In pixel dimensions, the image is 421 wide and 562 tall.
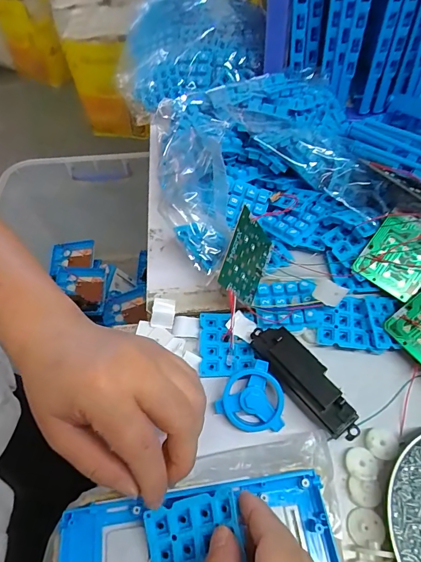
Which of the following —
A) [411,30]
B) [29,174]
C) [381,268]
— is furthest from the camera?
[29,174]

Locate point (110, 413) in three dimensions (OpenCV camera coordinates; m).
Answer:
(-0.053, 0.071, 0.192)

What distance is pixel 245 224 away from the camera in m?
0.309

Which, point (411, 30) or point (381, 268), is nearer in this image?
point (381, 268)

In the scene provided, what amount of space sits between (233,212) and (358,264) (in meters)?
0.134

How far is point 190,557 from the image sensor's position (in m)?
0.207

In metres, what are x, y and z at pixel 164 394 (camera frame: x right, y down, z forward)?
(-0.027, 0.065, 0.206)

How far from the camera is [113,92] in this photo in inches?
53.25

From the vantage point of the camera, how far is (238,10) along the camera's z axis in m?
0.522

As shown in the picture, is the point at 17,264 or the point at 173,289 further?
the point at 173,289

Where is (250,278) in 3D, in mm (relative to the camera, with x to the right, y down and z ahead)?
(36, -2, 331)

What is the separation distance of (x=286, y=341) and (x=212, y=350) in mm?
66

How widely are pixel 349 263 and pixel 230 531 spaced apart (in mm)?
250

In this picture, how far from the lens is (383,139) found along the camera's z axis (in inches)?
14.00

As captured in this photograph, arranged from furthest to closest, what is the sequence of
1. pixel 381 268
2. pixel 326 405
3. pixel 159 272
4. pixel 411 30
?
pixel 411 30
pixel 159 272
pixel 381 268
pixel 326 405

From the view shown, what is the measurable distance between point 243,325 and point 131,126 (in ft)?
4.905

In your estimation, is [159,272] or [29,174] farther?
[29,174]

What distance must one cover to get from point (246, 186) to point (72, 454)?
0.291 metres

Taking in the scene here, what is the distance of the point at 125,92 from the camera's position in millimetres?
523

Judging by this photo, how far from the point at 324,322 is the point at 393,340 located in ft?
0.196

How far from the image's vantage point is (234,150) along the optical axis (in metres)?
0.399

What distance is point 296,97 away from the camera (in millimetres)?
403

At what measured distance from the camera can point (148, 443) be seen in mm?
193
